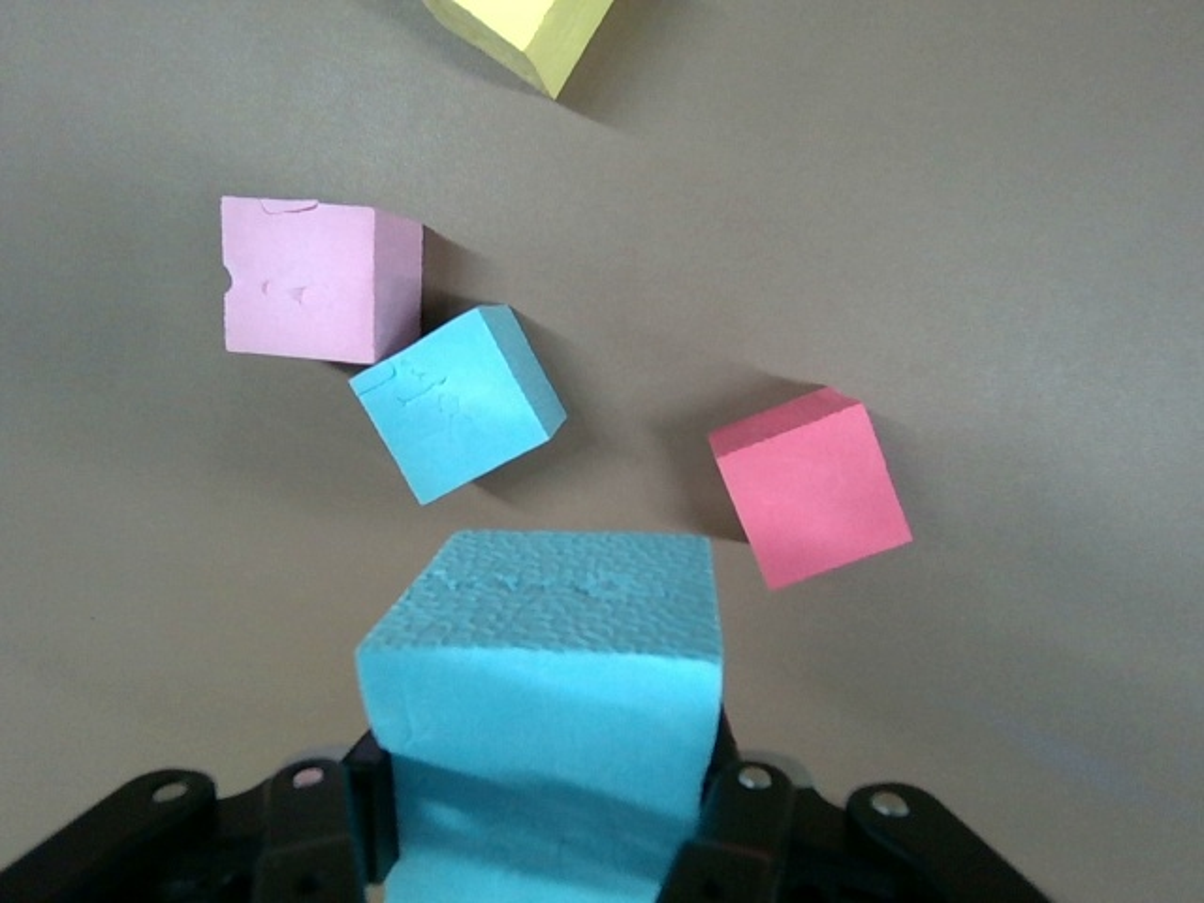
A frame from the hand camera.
### Would the pink block at column 324, row 273 be narrow enough to fit between fingers spread 100mm apart?
Yes.

### What camera-frame translation would place the pink block at column 324, row 273 exactly where the blue block at column 461, row 399 is (left/right, up/down, forward/back)?
52mm to the right, 48mm down, 7mm forward.

